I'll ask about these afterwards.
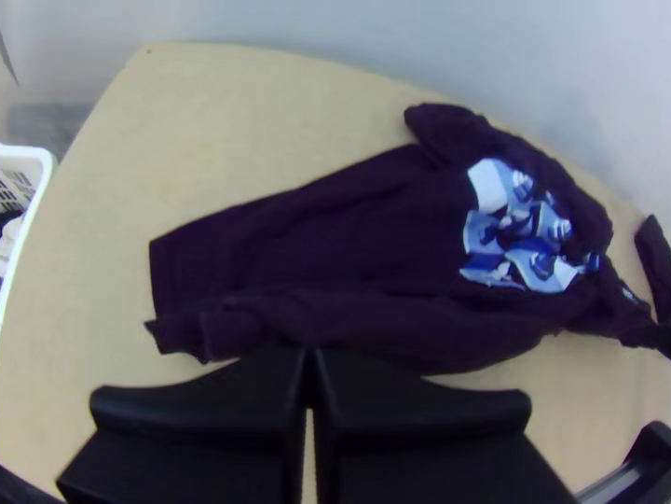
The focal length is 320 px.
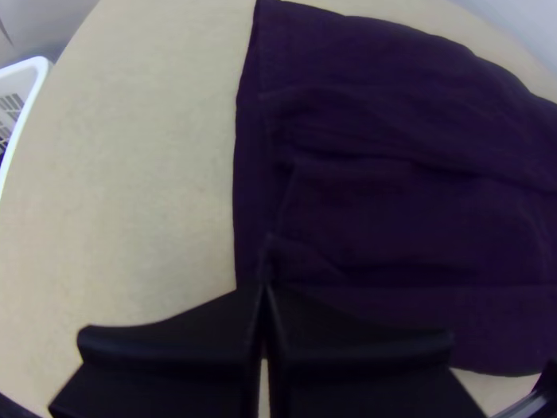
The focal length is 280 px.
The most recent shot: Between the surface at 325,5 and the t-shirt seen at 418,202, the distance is 0.22 meters.
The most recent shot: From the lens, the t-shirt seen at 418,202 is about 0.16 meters away.
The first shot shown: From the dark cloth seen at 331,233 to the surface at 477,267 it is 0.15 meters.
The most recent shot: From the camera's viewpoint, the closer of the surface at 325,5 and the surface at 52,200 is the surface at 52,200.
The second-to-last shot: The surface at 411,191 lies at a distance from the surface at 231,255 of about 0.18 meters.
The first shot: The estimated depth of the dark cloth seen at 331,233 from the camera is 0.28 meters.
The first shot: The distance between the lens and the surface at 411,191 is 0.30 meters.
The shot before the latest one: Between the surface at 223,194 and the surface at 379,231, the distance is 0.15 meters.
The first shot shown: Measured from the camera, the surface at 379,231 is 0.29 meters away.
